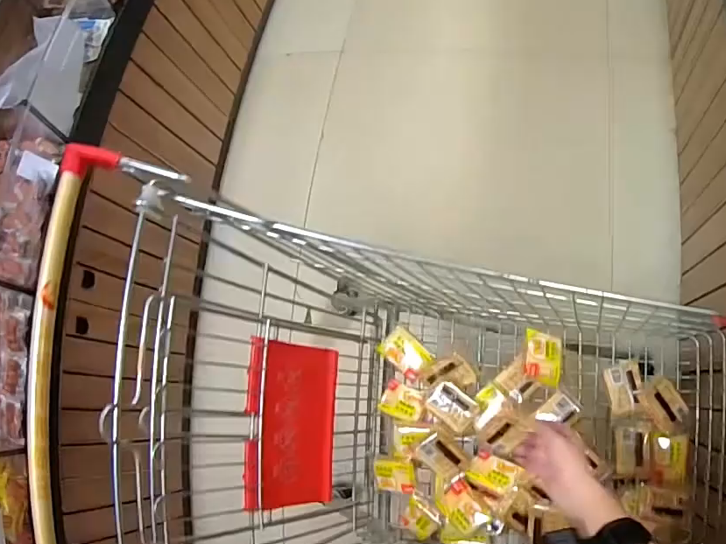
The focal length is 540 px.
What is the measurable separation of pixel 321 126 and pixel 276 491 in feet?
3.606

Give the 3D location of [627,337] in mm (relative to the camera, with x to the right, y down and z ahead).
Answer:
(401, 109, 757)

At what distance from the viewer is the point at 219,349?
1.446m

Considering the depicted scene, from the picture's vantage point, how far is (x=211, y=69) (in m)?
1.404

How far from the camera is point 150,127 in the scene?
47.01 inches

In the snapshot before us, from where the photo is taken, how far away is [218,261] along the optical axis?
4.929 feet

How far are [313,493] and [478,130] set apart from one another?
1.063m

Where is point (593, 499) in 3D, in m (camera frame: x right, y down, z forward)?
(0.199, 0.221, 0.442)

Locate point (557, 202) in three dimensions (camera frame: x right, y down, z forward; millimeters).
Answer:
(492, -178, 1300)

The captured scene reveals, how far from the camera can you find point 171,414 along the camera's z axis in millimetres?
1354

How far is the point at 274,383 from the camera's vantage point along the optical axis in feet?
2.202

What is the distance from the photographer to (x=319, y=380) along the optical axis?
72.9 centimetres

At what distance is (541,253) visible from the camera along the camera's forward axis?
1269 mm

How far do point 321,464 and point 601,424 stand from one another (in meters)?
0.426

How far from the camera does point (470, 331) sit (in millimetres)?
874
